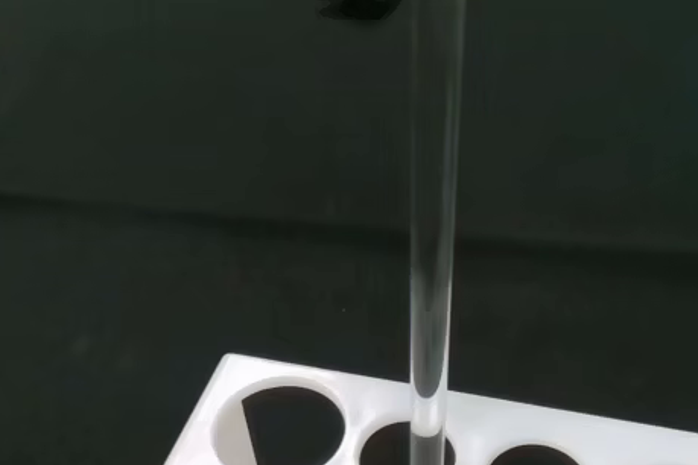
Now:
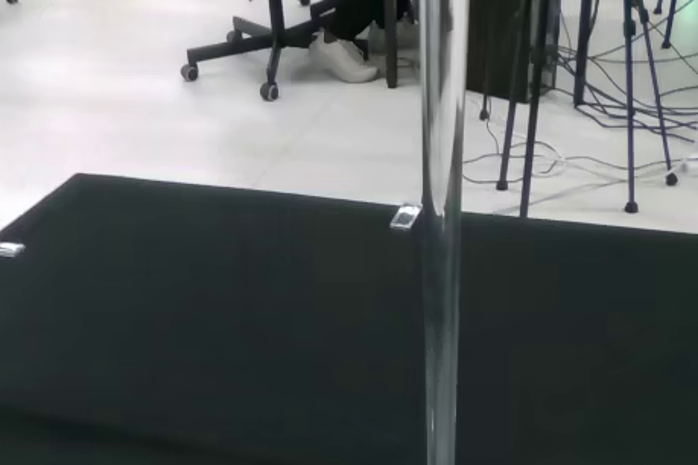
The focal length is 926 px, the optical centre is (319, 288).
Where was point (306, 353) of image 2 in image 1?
[194, 90]
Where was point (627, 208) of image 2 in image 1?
out of view
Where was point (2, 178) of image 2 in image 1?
out of view
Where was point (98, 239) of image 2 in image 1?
out of view
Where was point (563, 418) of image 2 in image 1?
[510, 132]
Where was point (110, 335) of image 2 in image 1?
out of view
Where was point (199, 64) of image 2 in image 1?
out of view
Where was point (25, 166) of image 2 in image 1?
out of view
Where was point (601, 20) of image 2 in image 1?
out of view
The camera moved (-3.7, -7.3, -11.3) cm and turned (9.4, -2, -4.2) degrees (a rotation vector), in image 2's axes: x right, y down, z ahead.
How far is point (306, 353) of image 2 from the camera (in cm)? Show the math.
Match in image 1: (194, 90)
Lens distortion: small
Without the rotation = (194, 90) rotated by (-9.4, 2, 4.2) degrees = (238, 238)
Parallax in y = 238 - 353 = -115 px
Pixels from centre = 238 - 288 = -50 px
Depth = (focal length × move down - pixels from centre × move ahead) / parallax = (926 × (-7.3) - (-50) × (-11.3)) / (-115) = (-6759.8 - 565) / (-115) = -7324.8 / (-115) = 63.7 cm
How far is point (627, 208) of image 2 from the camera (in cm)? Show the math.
Match in image 1: out of view, so can't triangulate
Depth ≈ 237.4 cm
